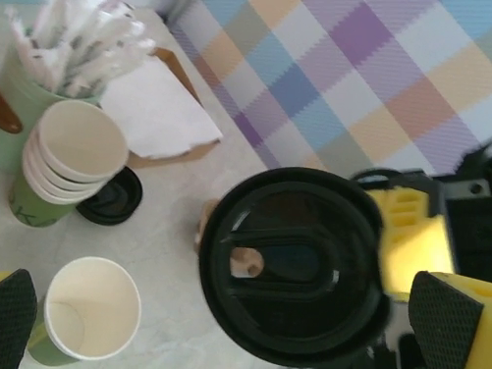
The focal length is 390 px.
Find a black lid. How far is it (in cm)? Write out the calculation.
Location: (117, 201)
Edges: (91, 221), (139, 182)
Apparent size = sqrt((139 - 91)^2 + (221 - 182)^2) = 62 px
True size: about 8.2 cm
Depth = focal length * true size / apparent size = 390 * 8.2 / 62 = 51.6 cm
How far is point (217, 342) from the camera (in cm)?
52.1
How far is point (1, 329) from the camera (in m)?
0.08
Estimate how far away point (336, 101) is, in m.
0.79
